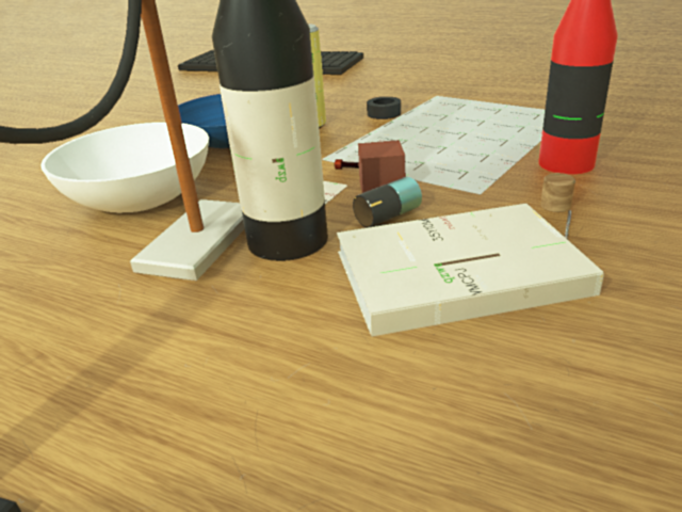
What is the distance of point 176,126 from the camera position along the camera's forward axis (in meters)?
0.480

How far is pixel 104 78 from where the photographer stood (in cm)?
116.3

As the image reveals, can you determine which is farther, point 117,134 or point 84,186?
point 117,134

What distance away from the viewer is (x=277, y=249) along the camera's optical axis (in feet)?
1.643

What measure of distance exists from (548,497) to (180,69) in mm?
1103

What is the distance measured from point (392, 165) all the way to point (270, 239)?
6.50 inches

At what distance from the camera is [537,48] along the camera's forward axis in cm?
114.0

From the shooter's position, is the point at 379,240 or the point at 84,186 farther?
the point at 84,186

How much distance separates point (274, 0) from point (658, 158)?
473 millimetres

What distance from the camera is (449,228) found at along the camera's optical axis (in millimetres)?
496

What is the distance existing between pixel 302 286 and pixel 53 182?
0.290 meters

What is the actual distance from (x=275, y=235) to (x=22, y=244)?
268mm

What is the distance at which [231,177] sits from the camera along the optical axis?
26.66 inches

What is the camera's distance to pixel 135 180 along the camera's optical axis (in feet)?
1.805

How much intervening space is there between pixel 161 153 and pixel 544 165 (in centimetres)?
44.7

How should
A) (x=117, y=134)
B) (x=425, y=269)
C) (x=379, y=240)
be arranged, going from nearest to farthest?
(x=425, y=269) → (x=379, y=240) → (x=117, y=134)

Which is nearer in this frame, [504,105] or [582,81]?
[582,81]

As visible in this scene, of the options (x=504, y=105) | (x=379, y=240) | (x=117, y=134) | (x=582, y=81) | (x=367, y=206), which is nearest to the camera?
(x=379, y=240)

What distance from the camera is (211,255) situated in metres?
0.504

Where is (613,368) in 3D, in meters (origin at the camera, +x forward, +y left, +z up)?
(0.367, -0.175, -0.072)

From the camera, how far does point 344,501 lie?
0.297 m

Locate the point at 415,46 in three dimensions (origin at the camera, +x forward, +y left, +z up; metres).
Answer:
(1.231, -0.159, 0.451)

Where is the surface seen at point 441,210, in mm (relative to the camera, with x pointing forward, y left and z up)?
(570, -100, 45)
